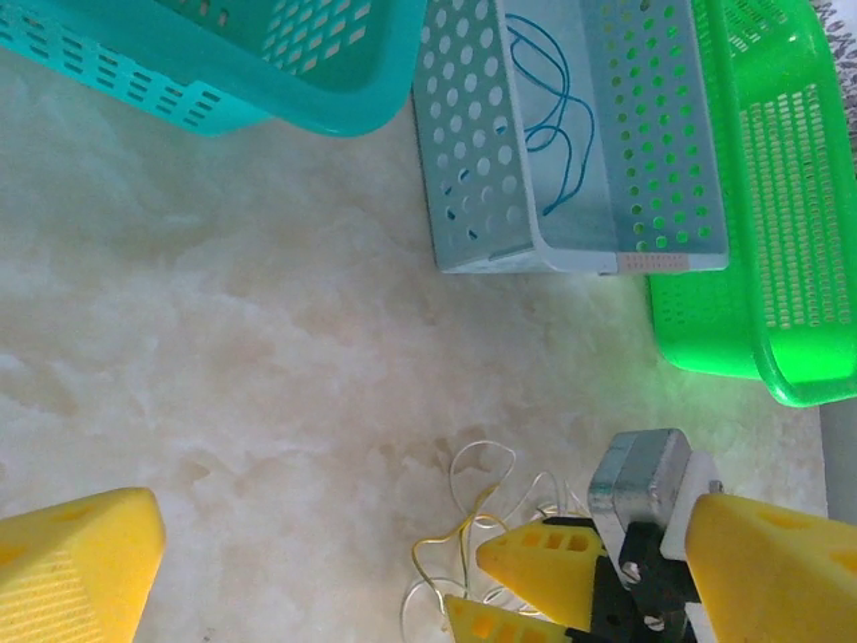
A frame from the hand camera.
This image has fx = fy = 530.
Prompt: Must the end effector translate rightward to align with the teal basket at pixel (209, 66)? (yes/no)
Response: no

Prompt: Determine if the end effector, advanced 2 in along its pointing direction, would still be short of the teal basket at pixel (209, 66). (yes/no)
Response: yes

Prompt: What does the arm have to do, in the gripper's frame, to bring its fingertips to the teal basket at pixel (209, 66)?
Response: left by 2.2 in, up by 2.9 in, forward by 3.2 in

